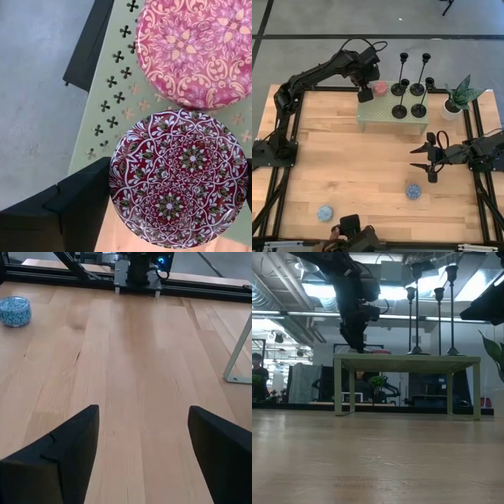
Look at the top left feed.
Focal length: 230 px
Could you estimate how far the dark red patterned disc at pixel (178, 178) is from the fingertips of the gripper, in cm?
1.9 cm.
